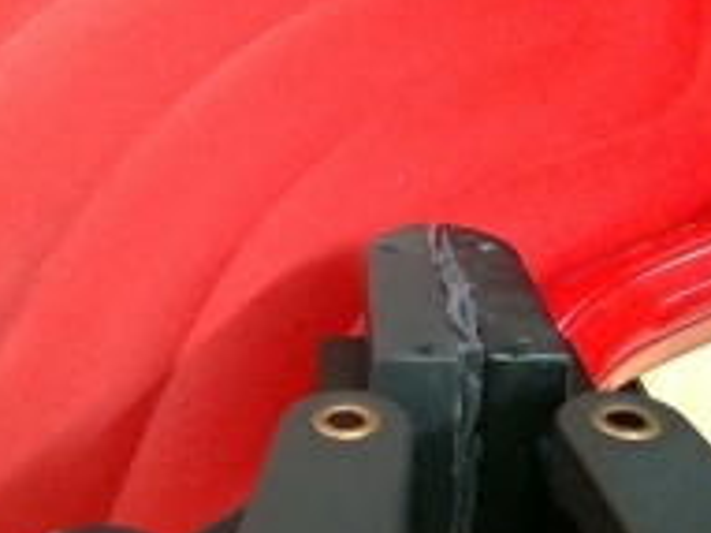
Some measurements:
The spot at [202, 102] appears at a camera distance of 0.112 m.
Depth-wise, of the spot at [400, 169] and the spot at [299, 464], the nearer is the spot at [299, 464].
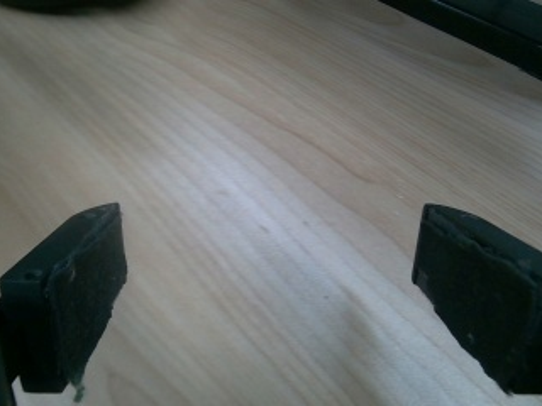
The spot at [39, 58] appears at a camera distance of 0.202 m.
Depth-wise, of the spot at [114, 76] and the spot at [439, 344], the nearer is the spot at [439, 344].
